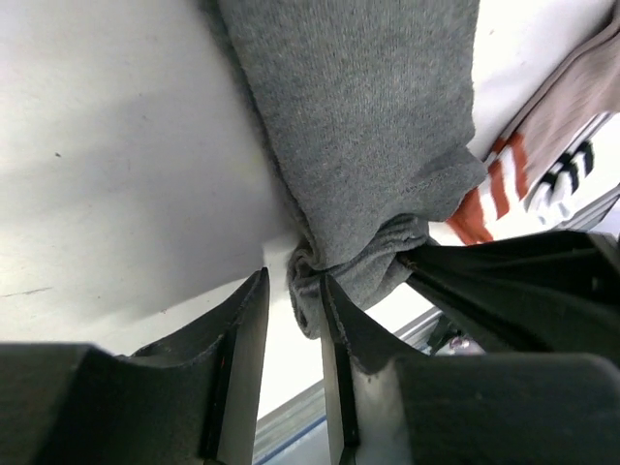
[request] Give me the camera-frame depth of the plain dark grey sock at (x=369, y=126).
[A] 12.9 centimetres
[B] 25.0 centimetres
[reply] A
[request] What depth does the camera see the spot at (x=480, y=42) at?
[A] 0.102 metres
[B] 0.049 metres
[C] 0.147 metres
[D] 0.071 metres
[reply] C
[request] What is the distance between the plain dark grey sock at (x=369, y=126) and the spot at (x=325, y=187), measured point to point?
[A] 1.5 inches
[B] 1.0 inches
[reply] B
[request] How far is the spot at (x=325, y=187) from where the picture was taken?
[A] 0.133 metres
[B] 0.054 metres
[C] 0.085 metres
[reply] A
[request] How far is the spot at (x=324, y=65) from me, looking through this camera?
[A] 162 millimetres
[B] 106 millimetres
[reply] B
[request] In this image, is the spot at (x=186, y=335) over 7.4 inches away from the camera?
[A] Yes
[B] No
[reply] B
